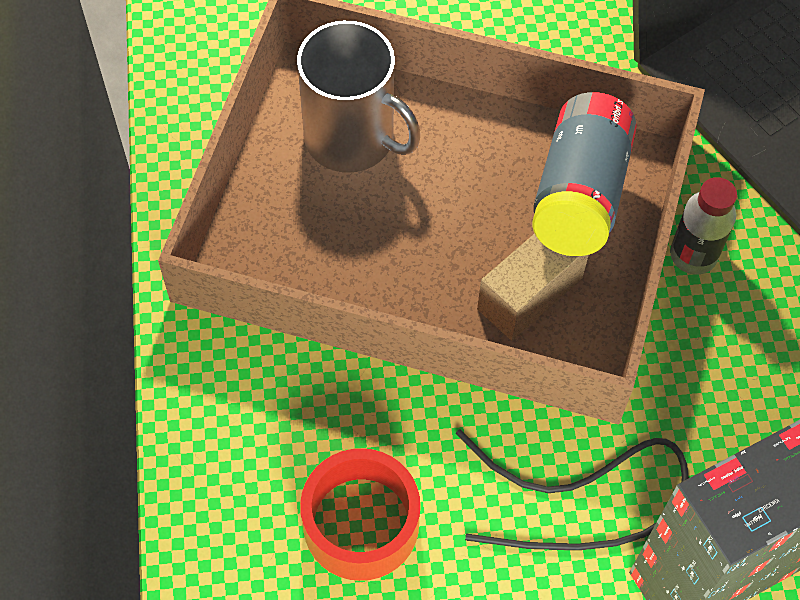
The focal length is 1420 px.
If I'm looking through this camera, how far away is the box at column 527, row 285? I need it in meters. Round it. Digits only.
1.2

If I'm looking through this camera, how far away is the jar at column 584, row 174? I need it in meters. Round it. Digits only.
1.2

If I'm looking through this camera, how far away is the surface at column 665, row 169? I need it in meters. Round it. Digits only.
1.3

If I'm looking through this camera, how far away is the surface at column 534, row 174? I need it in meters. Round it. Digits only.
1.3

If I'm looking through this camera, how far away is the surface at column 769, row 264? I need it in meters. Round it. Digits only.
1.3

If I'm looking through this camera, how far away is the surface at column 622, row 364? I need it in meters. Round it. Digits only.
1.2

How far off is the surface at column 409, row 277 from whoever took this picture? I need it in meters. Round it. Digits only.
1.2

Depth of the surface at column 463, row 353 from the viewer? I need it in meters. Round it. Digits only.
1.2

